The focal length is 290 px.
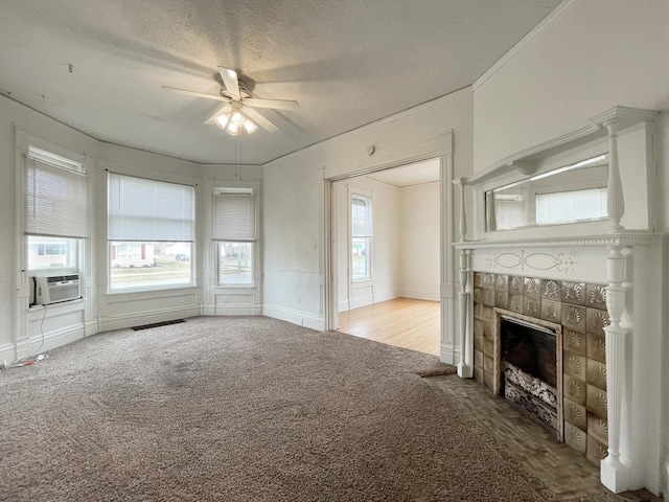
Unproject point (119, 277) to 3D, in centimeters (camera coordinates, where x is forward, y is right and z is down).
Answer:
(475, -349, 43)

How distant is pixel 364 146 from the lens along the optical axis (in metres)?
3.95

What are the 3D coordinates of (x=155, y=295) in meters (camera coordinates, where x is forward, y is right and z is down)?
(5.04, -3.09, 0.77)

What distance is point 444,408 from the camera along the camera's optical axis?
2.30 m

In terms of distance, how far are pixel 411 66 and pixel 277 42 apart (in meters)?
1.18

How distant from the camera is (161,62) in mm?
2531

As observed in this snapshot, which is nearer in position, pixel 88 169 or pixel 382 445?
pixel 382 445

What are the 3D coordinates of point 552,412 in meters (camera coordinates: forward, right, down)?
(2.03, 1.51, 1.12)

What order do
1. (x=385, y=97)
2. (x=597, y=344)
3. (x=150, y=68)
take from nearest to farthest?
1. (x=597, y=344)
2. (x=150, y=68)
3. (x=385, y=97)

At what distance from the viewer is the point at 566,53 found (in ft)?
6.42

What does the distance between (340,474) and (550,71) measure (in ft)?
9.74

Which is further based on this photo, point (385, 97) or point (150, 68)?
point (385, 97)

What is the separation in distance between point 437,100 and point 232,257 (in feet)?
14.4

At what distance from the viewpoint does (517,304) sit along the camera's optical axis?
2312mm

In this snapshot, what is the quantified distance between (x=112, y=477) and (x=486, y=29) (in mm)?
3793

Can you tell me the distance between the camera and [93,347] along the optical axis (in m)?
3.76

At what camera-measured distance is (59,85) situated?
9.54ft

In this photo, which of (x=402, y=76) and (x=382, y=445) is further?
(x=402, y=76)

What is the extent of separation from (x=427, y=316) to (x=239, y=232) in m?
3.90

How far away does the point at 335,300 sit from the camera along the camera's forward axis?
4.63 meters

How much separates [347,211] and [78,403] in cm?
510

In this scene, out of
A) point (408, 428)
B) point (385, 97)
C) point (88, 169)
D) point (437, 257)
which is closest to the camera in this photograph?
point (408, 428)

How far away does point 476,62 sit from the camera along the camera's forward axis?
101 inches
